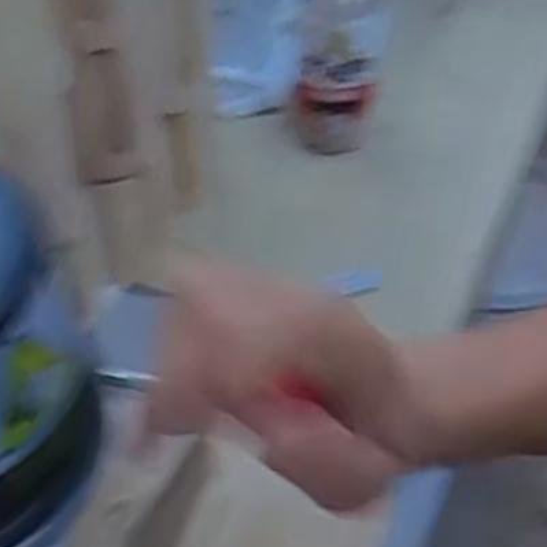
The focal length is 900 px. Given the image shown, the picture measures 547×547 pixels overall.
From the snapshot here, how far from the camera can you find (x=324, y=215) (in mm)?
751

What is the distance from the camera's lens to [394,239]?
77.8cm

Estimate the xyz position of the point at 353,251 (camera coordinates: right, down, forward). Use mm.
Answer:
(66, -18, 759)

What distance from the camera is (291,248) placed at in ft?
2.44

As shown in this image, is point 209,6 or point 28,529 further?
point 209,6

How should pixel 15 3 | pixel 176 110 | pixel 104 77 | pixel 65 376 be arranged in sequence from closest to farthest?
pixel 65 376 → pixel 15 3 → pixel 104 77 → pixel 176 110

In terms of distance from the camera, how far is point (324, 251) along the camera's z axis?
0.75 metres

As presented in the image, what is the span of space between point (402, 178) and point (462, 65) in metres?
0.13

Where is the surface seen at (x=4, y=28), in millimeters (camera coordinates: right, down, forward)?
(-144, -131, 476)

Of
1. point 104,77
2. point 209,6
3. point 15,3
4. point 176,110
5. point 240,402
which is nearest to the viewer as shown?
point 240,402

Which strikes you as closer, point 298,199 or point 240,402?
point 240,402

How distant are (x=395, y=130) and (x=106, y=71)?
0.31 meters

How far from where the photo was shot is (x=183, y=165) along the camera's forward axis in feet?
2.18

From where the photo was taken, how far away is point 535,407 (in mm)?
380

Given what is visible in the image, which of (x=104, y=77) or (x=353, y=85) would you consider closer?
(x=104, y=77)

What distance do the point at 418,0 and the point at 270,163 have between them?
22.3cm

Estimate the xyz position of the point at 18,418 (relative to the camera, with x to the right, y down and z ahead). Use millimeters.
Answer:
(-55, 31, 191)

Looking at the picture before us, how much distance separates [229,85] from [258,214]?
157mm

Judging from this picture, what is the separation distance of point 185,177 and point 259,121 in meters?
0.15

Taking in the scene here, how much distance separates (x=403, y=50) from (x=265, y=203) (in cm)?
18.3

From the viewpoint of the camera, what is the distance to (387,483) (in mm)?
309

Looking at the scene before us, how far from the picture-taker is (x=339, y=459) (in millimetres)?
289

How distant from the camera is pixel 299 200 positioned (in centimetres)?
73.9
